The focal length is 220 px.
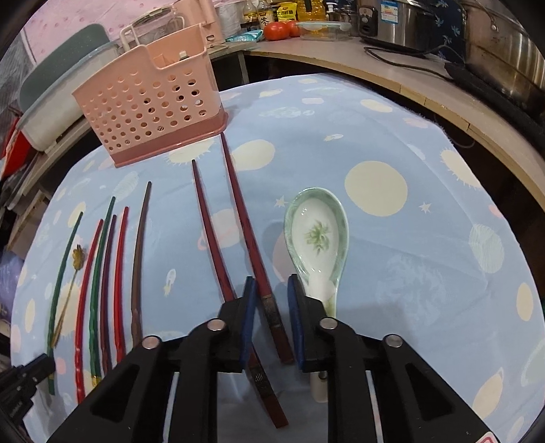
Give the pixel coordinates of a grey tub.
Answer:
(58,97)

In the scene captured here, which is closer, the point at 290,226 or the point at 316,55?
the point at 290,226

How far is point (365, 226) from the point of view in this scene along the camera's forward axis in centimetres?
14.0

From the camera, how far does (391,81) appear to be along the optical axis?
0.24m

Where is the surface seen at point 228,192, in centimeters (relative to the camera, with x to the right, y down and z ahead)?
(-3.7, -2.5, 17.9)

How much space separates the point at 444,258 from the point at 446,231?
0.082 feet

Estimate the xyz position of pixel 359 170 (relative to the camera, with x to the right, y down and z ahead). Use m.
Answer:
(0.074, -0.044, 0.171)

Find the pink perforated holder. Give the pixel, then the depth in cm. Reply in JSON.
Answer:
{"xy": [149, 97], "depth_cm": 19.0}

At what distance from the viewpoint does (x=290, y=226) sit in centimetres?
13.9

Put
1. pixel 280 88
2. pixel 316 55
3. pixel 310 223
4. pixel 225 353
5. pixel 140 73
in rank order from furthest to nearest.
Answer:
pixel 316 55, pixel 280 88, pixel 140 73, pixel 310 223, pixel 225 353

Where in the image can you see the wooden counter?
(445, 97)

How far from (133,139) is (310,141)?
8.86 inches

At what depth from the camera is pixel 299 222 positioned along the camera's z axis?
14.0cm

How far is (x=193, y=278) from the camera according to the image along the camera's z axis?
13.6cm

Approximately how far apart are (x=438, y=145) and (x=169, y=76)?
313mm

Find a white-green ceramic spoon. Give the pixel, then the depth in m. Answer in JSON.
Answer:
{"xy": [318, 240], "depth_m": 0.133}

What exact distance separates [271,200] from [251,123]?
13.6 cm

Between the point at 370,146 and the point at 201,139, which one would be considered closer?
the point at 370,146

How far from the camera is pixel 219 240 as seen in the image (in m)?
0.15

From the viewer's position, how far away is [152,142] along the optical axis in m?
0.24

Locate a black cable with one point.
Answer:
[406, 66]

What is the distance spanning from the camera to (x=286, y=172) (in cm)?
18.2
